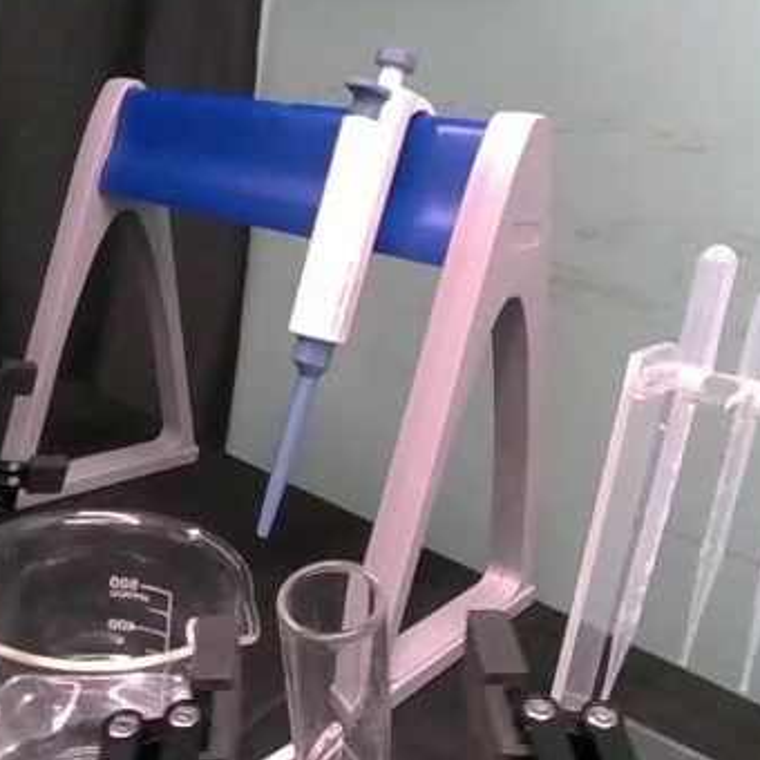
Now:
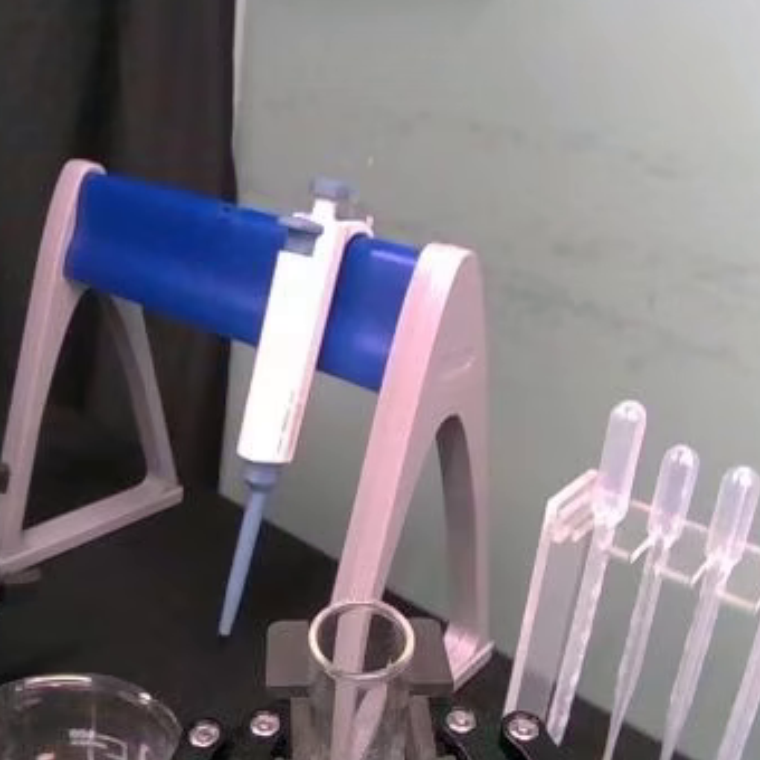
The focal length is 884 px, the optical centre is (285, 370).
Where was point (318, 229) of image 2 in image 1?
[386, 92]
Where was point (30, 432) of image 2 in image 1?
[51, 358]
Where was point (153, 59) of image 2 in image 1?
[179, 46]
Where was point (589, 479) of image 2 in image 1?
[664, 348]
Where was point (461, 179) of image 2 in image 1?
hidden
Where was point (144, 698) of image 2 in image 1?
[194, 535]
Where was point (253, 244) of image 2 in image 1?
[309, 132]
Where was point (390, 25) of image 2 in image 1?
[417, 17]
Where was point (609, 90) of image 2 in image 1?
[638, 70]
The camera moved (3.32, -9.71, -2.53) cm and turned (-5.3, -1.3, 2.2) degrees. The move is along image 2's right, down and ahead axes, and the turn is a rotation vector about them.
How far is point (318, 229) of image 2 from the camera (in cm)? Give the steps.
Match in image 1: (386, 92)
Lens distortion: small
With the camera's turn undone = (386, 92) rotated by (5.3, 1.3, -2.2) degrees = (397, -6)
Disparity in y = -6 - 229 = -235 px
Pixels from centre = -6 - 370 = -376 px
Depth = (focal length * move down - pixels from centre * move ahead) / disparity = (884 * (-9.71) - (-376) * (-2.53)) / (-235) = (-8583.64 - 951.28) / (-235) = -9534.92 / (-235) = 40.6 cm
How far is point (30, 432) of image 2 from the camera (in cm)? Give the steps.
Match in image 1: (51, 358)
Lens distortion: small
With the camera's turn undone = (51, 358) rotated by (5.3, 1.3, -2.2) degrees = (69, 285)
Disparity in y = 285 - 432 = -147 px
Pixels from centre = 285 - 370 = -85 px
Depth = (focal length * move down - pixels from centre * move ahead) / disparity = (884 * (-9.71) - (-85) * (-2.53)) / (-147) = (-8583.64 - 215.05) / (-147) = -8798.69 / (-147) = 59.9 cm
